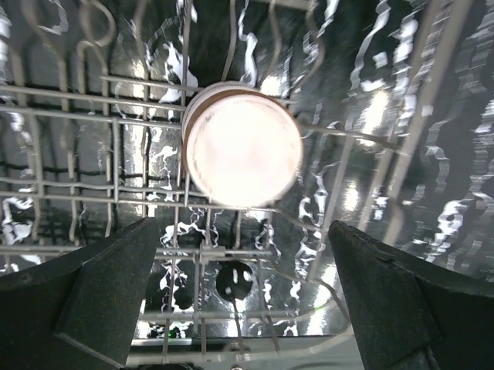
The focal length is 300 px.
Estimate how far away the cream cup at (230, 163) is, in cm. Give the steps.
Physical size ≈ 6.5 cm
Opposite edges: (212, 201), (265, 94)
Size in pixels = √((265 - 212)² + (201 - 94)²) = 119 px
Distance = focal length · physical size / size in pixels = 300 · 6.5 / 119 = 16.4 cm
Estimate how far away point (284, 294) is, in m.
0.345
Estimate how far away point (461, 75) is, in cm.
26.4
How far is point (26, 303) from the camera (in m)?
0.061
